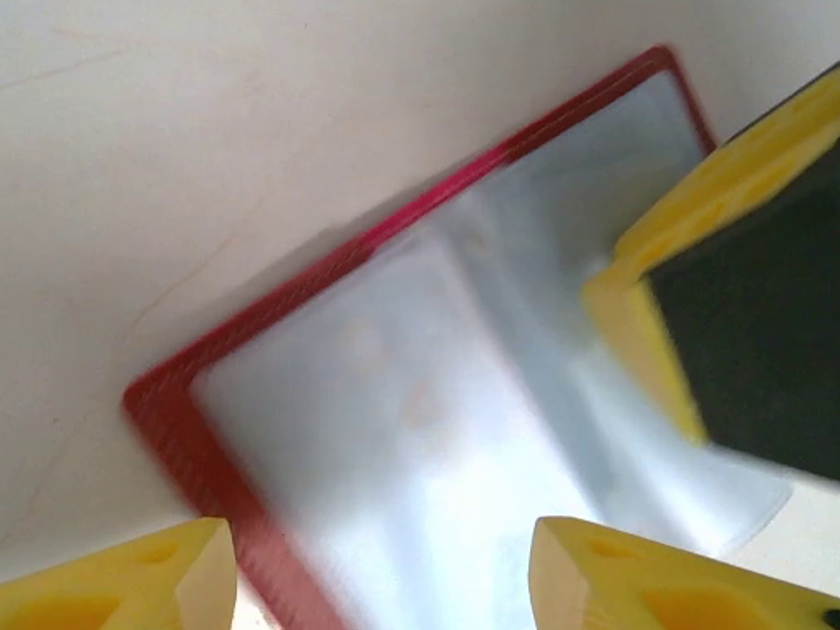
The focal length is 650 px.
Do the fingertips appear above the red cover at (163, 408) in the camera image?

no

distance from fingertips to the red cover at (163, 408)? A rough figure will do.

around 2 inches

